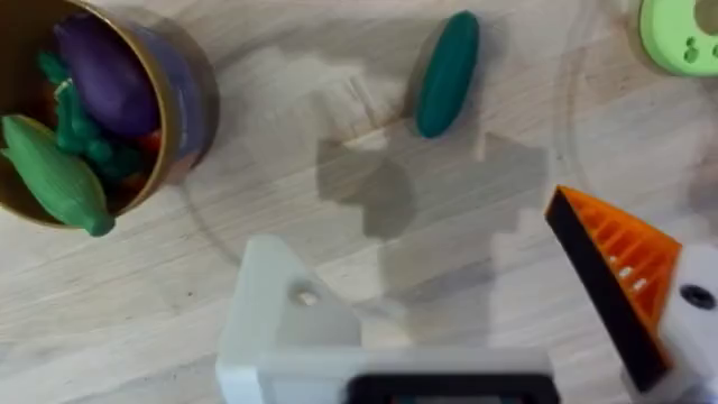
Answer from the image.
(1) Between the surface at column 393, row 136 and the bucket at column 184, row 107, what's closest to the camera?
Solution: The bucket at column 184, row 107
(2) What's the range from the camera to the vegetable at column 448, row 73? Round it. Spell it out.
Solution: Twelve inches
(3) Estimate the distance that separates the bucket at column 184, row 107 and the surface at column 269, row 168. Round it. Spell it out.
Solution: Four inches
